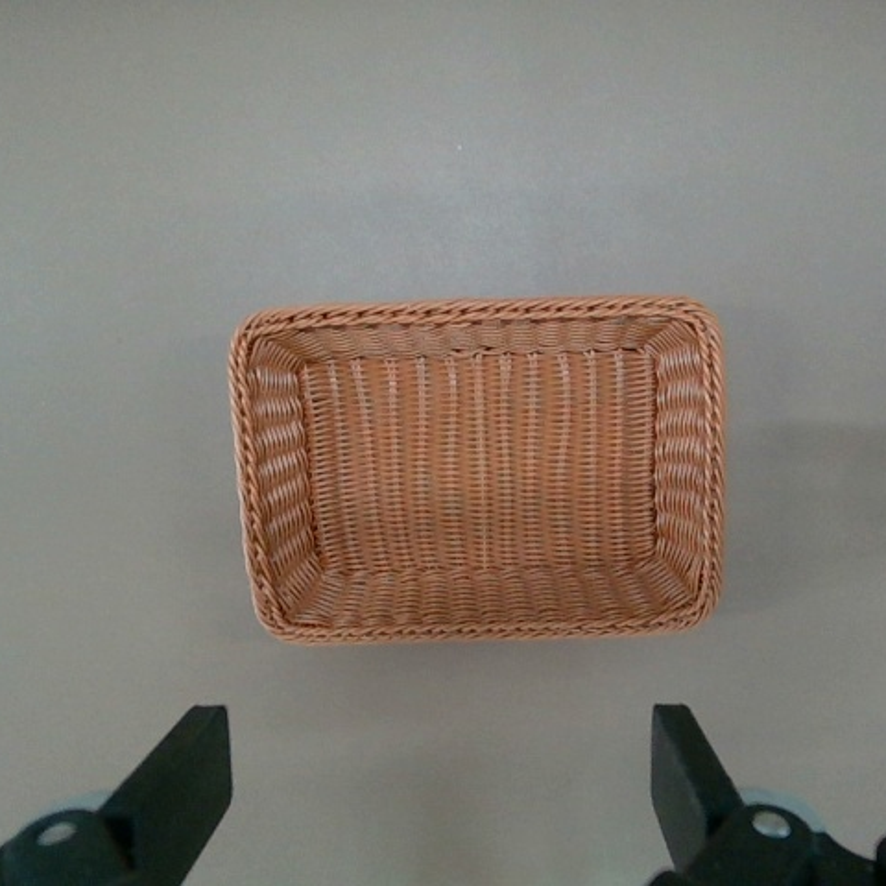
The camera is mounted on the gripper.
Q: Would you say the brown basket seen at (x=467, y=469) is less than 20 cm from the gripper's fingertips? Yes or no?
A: No
